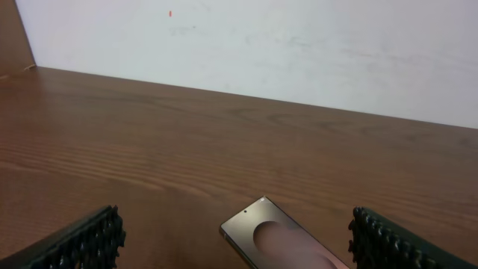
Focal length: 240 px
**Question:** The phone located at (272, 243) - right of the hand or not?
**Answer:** Yes.

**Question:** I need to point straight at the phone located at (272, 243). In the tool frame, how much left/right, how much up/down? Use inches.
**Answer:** Move 1.4 inches to the right and 5.8 inches down.

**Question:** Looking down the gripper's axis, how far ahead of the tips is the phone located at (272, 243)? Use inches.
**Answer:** The phone located at (272, 243): 4.4 inches.

